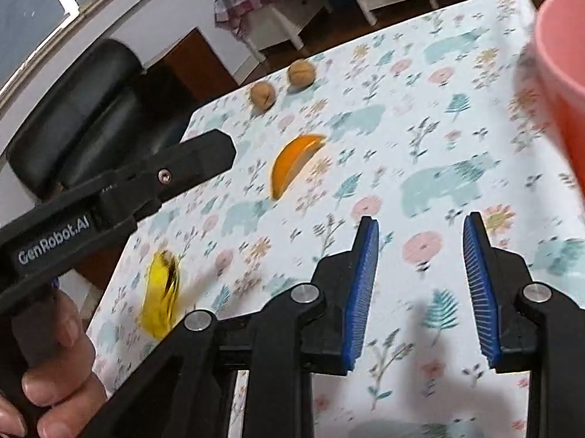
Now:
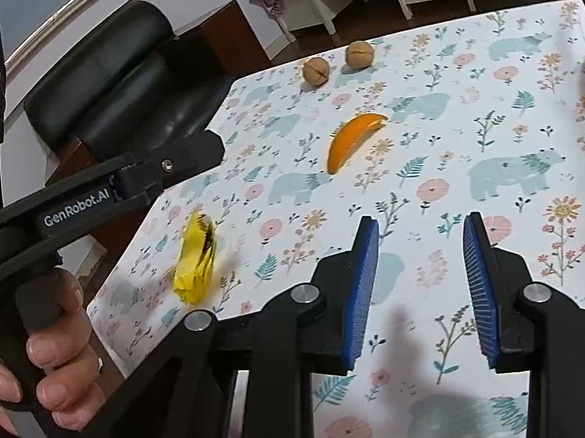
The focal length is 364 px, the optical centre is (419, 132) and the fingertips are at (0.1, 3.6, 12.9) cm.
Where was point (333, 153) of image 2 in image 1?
[274, 179]
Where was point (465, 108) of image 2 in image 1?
[399, 118]
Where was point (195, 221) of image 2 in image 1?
[159, 258]
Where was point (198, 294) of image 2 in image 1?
[164, 328]
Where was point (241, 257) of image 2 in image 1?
[200, 290]
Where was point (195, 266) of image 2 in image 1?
[159, 302]
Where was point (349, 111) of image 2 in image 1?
[293, 133]
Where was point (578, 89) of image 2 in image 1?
[513, 85]
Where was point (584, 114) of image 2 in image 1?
[519, 112]
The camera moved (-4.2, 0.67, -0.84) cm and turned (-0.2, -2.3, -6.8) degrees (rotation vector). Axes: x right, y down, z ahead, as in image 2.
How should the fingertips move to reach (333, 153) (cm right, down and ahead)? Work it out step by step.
In image 1: (274, 179)
Lens distortion: too large to triangulate
Depth by eye ≈ 30.8 cm
Right of the camera ≈ -7.5 cm
Down from the camera ≈ 1.8 cm
From the fingertips = (right, down, depth) - fingertips = (-7.5, 1.8, 30.8) - (0.1, 3.6, 12.9) = (-7.6, -1.8, 17.9) cm
Would the fingertips close on that exact spot? no
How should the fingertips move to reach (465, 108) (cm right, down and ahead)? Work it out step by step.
In image 1: (399, 118)
Lens distortion: small
Without the rotation = (399, 118) rotated by (0.2, 2.3, 6.8) degrees = (415, 115)
Parallax in x = 415 - 465 = -50 px
Pixels from centre = 415 - 419 = -4 px
Depth = (focal length · move right - pixels from centre · move ahead) / parallax = (364 · (-4.2) - (-4) · (-0.84)) / (-50) = (-1528.8 - 3.36) / (-50) = -1532.16 / (-50) = 30.6 cm
Right of the camera = (x - centre x) · depth / focal length = (465 - 419) · 30.6 / 364 = 3.9 cm
Down from the camera = (y - centre y) · depth / focal length = (108 - 132) · 30.6 / 364 = -2.0 cm
From the fingertips = (right, down, depth) - fingertips = (3.9, -2.0, 30.6) - (0.1, 3.6, 12.9) = (3.8, -5.6, 17.7) cm
Would the fingertips close on that exact spot? no
